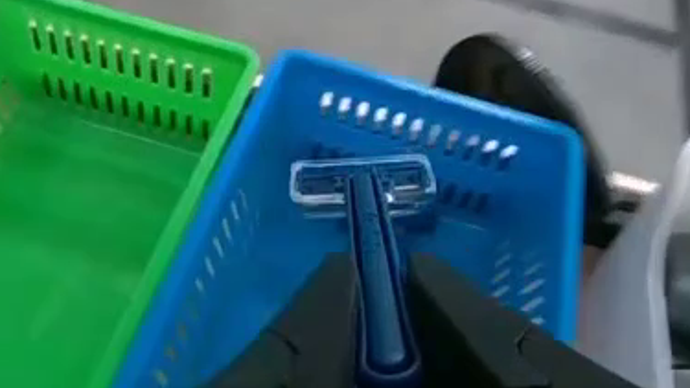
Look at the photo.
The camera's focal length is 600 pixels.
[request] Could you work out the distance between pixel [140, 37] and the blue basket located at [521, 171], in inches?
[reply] The distance is about 5.8 inches.
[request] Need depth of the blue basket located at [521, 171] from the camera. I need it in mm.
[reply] I'd say 222 millimetres.
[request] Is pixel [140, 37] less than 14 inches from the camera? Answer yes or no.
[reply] Yes
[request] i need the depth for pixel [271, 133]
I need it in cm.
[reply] It's roughly 21.5 centimetres from the lens.
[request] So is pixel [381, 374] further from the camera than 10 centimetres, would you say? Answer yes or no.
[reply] No
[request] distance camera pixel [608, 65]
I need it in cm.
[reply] Approximately 154.4 centimetres.
